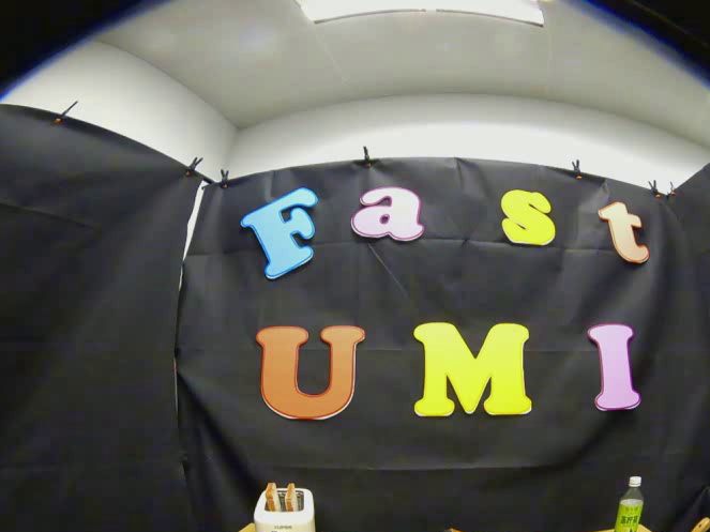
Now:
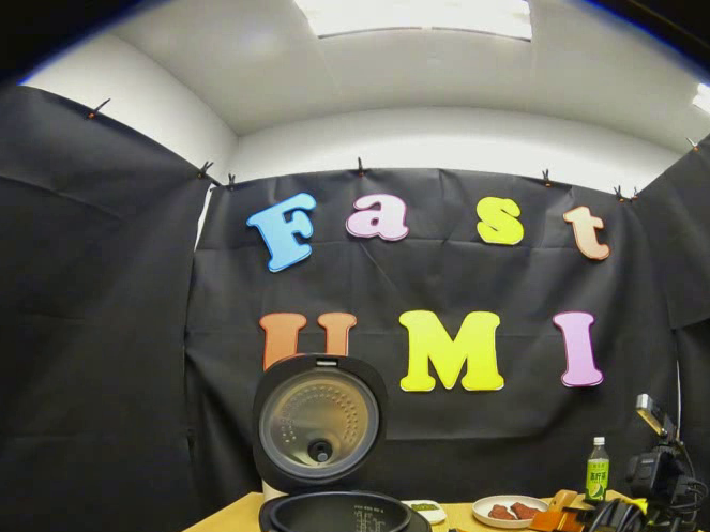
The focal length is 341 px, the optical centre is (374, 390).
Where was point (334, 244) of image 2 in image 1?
[339, 246]
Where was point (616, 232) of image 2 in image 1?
[654, 232]
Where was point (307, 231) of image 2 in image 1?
[308, 232]
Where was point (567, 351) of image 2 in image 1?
[602, 370]
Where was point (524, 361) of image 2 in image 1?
[554, 380]
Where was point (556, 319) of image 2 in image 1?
[591, 333]
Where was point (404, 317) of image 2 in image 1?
[419, 330]
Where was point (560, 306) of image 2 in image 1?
[596, 317]
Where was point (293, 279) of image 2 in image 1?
[294, 287]
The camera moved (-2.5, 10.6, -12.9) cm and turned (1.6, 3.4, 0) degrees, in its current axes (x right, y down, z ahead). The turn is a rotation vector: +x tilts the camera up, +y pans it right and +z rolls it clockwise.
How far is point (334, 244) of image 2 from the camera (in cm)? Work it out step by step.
In image 1: (339, 246)
Lens distortion: too large to triangulate
Estimated depth ≈ 110.7 cm
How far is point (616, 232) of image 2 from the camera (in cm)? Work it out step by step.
In image 1: (654, 232)
Lens distortion: too large to triangulate
Estimated depth ≈ 101.8 cm
